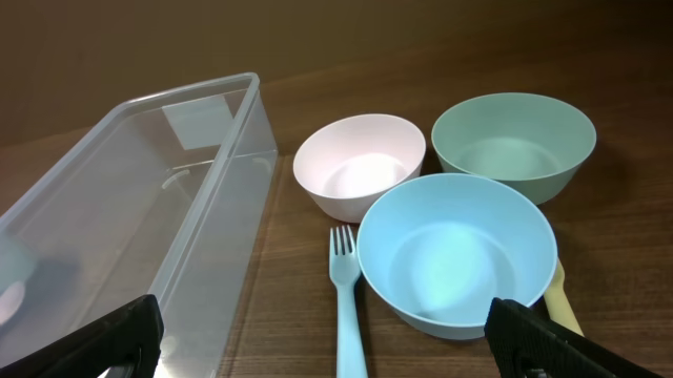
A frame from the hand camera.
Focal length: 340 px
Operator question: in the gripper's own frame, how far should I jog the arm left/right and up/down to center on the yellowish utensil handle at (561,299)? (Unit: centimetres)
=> To line the gripper up with the yellowish utensil handle at (561,299) in its own frame, it should move 14.5 centimetres right and 8.4 centimetres down.
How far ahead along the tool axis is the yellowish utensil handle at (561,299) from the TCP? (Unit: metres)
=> Looks like 0.097 metres.
